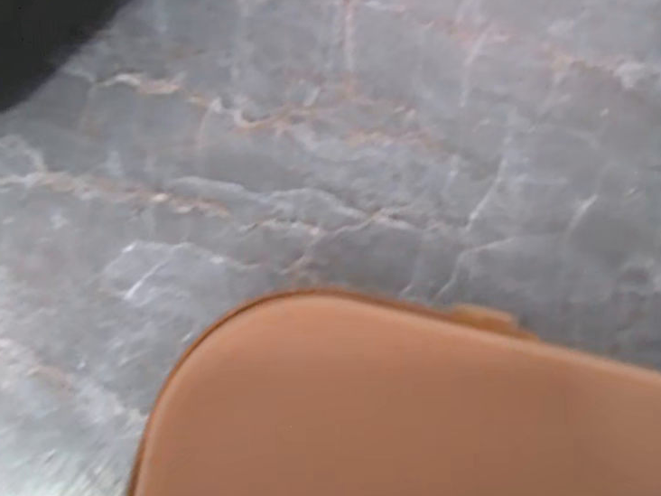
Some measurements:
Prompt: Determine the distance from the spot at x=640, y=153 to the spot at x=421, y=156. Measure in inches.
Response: 1.8 inches

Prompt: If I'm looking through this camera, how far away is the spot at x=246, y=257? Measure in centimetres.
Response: 12.4 centimetres

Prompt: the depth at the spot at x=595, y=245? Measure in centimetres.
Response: 12.8 centimetres

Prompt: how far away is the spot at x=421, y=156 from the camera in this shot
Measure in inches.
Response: 5.0 inches

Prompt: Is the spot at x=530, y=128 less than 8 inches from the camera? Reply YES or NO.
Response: YES

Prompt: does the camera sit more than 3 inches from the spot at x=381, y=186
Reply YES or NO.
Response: YES

